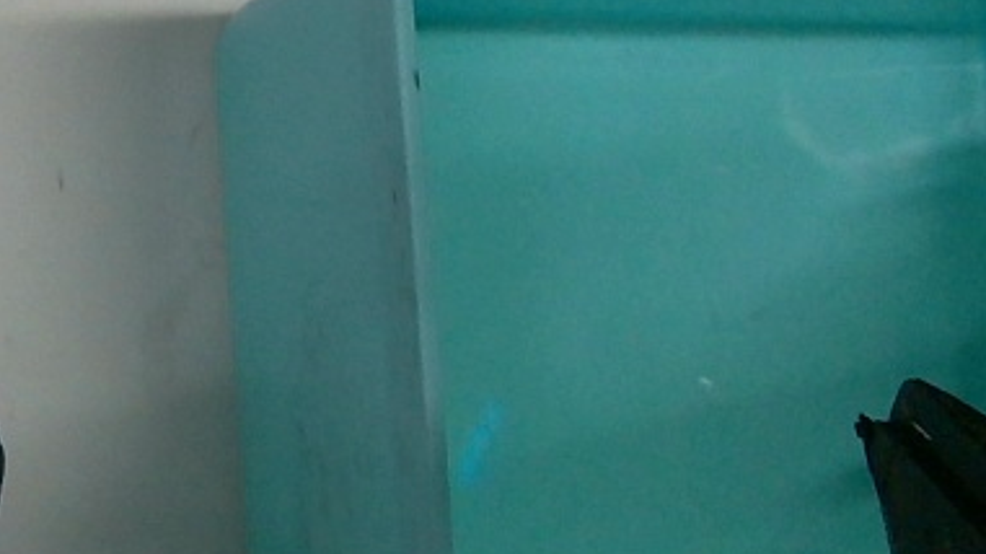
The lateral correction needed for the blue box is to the right.
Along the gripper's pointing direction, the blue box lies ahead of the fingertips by 18.4 cm.
